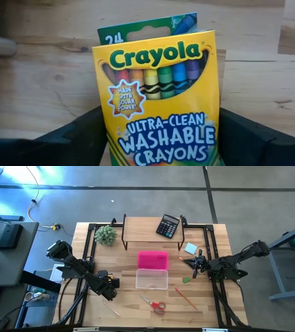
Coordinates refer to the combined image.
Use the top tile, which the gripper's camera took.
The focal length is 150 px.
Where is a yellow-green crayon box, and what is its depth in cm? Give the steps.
Location: (158, 106)
Edge pixels: (100, 98), (218, 88)
Span in the image = √((218 - 100)² + (98 - 88)²) = 118 px
Actual span ≈ 6.5 cm
Depth = focal length × actual span / span in the image = 150 × 6.5 / 118 = 8.3 cm
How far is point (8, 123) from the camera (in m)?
0.12
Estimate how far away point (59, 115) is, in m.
0.12
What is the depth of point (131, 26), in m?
0.09
